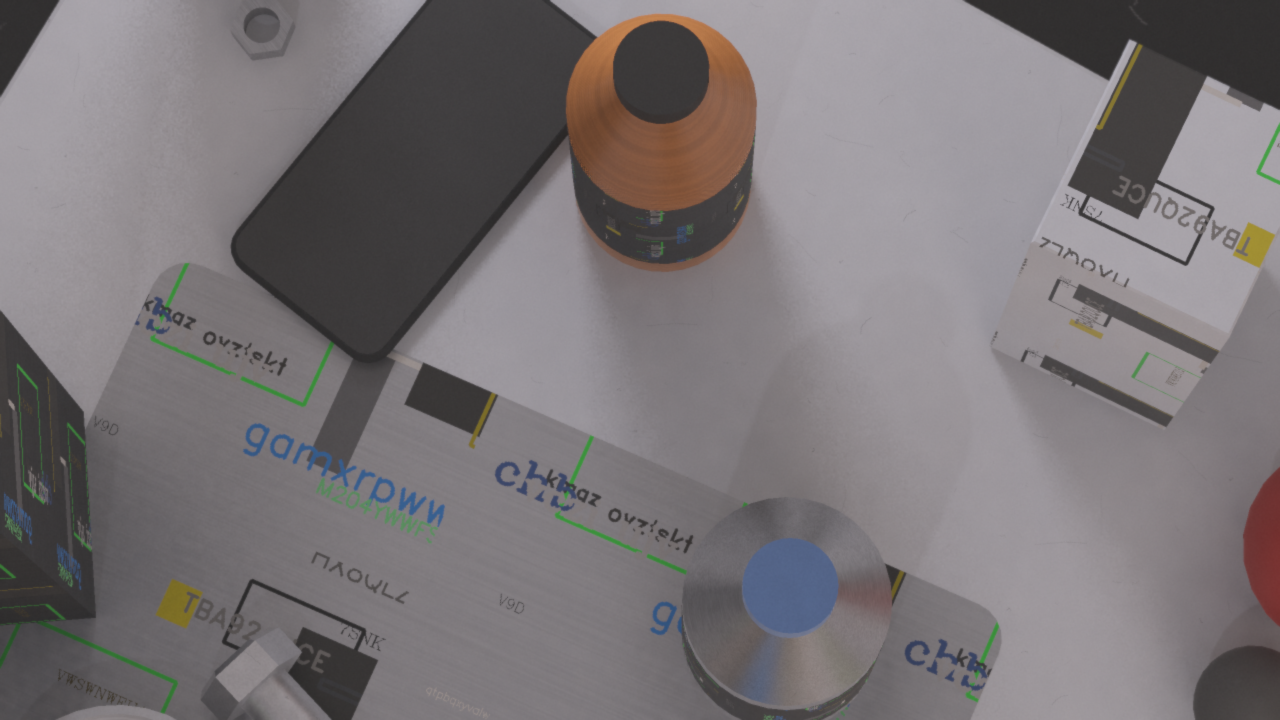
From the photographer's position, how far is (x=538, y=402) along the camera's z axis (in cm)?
155.1

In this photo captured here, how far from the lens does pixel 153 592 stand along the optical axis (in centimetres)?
154.0

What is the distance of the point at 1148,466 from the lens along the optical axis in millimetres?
1545

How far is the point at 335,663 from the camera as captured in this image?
5.038ft

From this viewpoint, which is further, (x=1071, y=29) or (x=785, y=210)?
(x=1071, y=29)

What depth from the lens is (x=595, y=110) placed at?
4.673ft

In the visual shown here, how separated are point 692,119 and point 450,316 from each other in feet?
0.58

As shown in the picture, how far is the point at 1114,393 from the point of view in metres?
1.53

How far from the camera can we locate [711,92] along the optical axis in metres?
1.41

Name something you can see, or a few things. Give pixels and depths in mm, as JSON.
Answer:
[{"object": "nut", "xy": [271, 46], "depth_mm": 1562}, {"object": "phone", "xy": [414, 168], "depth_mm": 1556}]

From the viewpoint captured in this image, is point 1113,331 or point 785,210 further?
point 785,210

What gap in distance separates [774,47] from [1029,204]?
0.10 metres

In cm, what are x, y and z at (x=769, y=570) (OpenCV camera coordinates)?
(4.1, 6.6, 140.3)

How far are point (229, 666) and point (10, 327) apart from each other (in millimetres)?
179

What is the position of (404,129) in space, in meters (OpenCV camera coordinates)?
(-0.082, -0.080, 1.559)

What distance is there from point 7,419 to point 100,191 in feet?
0.73

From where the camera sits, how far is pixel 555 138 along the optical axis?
155.8 centimetres

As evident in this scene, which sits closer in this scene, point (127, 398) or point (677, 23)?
point (677, 23)
